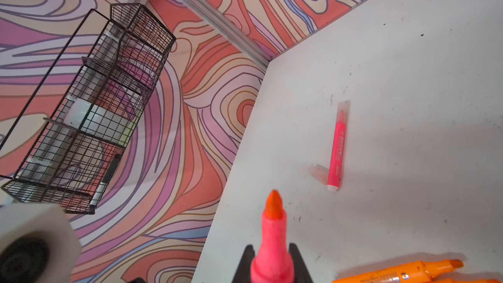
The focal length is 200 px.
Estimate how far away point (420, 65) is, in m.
0.253
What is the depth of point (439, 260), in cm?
17.0
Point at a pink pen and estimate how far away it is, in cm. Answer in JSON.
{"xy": [335, 172], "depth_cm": 27.6}
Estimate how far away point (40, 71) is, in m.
0.404
